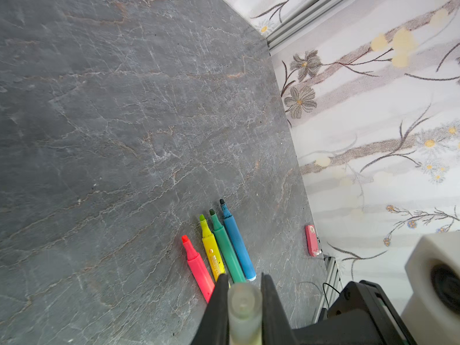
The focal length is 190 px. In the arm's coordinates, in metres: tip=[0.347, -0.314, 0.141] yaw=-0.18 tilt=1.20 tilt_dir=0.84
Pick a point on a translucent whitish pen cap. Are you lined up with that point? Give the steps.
Translucent whitish pen cap: at (244, 294)
Spot straight below the gripper: (120, 280)
Gap right in the picture: about -0.015 m (as if seen from straight overhead; perspective puts the point's pixel right of the landing spot)
Gap up in the picture: about -0.003 m
Picture right, in the arm's axes = (cos(yaw), sin(yaw)) = (cos(-0.18), sin(-0.18)) = (0.984, -0.179)
Picture up, in the arm's axes = (-sin(yaw), cos(yaw)) = (0.179, 0.984)
Move = gap right * picture right + gap up * picture up = -0.015 * (0.984, -0.179) + (-0.003) * (0.179, 0.984) = (-0.015, 0.000) m
Target = tip + move = (0.347, -0.314) + (-0.015, 0.000) = (0.332, -0.314) m
Length of the move = sqrt((-0.015)^2 + 0.000^2) = 0.015 m
Lined up (within 0.02 m)? 0.015 < 0.02, so yes
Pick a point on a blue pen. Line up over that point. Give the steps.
Blue pen: at (230, 223)
Spot straight below the gripper: (120, 280)
Gap right in the picture: about 0.122 m
Gap up in the picture: about 0.062 m
Picture right, in the arm's axes = (cos(yaw), sin(yaw)) = (cos(-0.18), sin(-0.18)) = (0.984, -0.179)
Picture up, in the arm's axes = (-sin(yaw), cos(yaw)) = (0.179, 0.984)
Move = gap right * picture right + gap up * picture up = 0.122 * (0.984, -0.179) + 0.062 * (0.179, 0.984) = (0.131, 0.039) m
Target = tip + move = (0.347, -0.314) + (0.131, 0.039) = (0.478, -0.275) m
Length of the move = sqrt(0.131^2 + 0.039^2) = 0.137 m
Lined up before moving (within 0.02 m)? 0.137 >= 0.02, so no
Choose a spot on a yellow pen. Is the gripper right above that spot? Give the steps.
Yellow pen: at (209, 241)
Spot straight below the gripper: (120, 280)
Gap right in the picture: about 0.085 m
Gap up in the picture: about 0.036 m
Picture right, in the arm's axes = (cos(yaw), sin(yaw)) = (cos(-0.18), sin(-0.18)) = (0.984, -0.179)
Picture up, in the arm's axes = (-sin(yaw), cos(yaw)) = (0.179, 0.984)
Move = gap right * picture right + gap up * picture up = 0.085 * (0.984, -0.179) + 0.036 * (0.179, 0.984) = (0.090, 0.020) m
Target = tip + move = (0.347, -0.314) + (0.090, 0.020) = (0.437, -0.294) m
Length of the move = sqrt(0.090^2 + 0.020^2) = 0.092 m
Lined up (within 0.02 m)? 0.092 >= 0.02, so no
